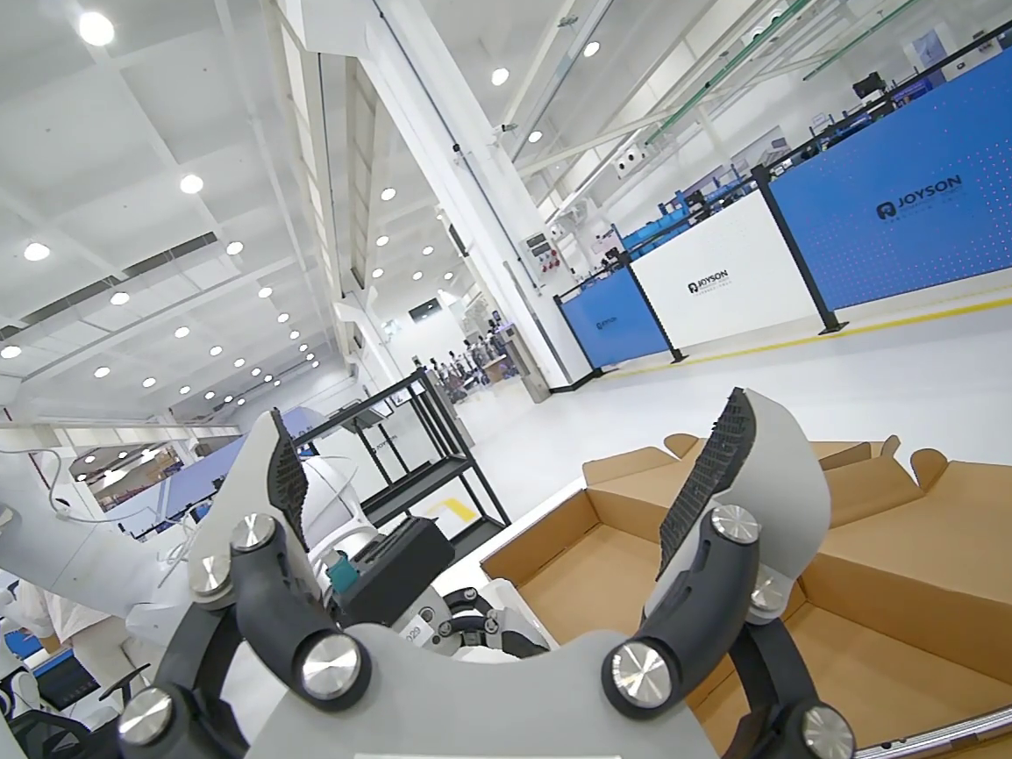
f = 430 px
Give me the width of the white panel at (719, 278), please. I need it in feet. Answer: 3.4 feet
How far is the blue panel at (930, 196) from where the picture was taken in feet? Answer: 6.0 feet
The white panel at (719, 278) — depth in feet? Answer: 9.3 feet
